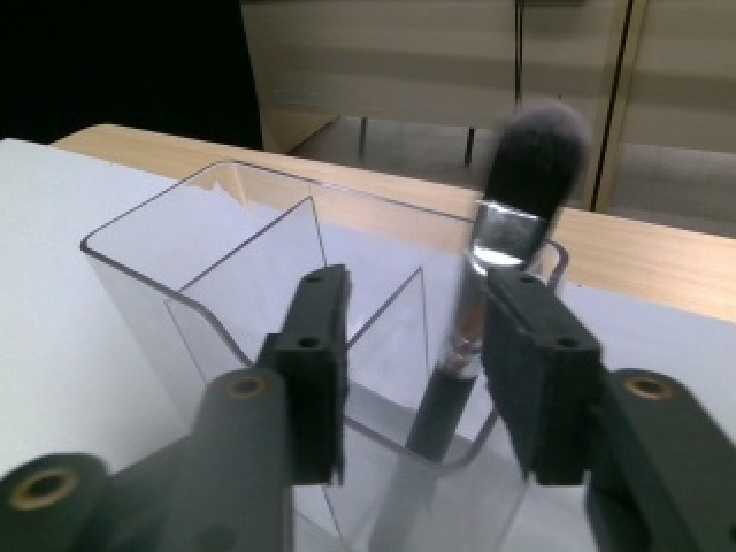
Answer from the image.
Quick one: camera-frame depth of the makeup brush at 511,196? Along the camera's viewing axis, the makeup brush at 511,196 is 94 mm out.
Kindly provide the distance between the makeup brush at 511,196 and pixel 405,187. The estimated distance from pixel 405,187 to the makeup brush at 511,196 is 304 mm.
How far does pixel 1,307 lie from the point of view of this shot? Pixel 1,307 lies at roughly 300 mm from the camera.
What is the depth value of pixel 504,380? The distance between the lens and pixel 504,380 is 86 mm.
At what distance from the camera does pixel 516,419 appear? The distance from the camera to pixel 516,419 is 83 mm.
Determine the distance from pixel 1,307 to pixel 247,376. Pixel 1,307 and pixel 247,376 sit about 305 mm from each other.
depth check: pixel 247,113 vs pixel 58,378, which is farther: In this photo, of pixel 247,113 and pixel 58,378, the more distant one is pixel 247,113.
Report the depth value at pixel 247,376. Along the camera's viewing axis, pixel 247,376 is 72 mm out.
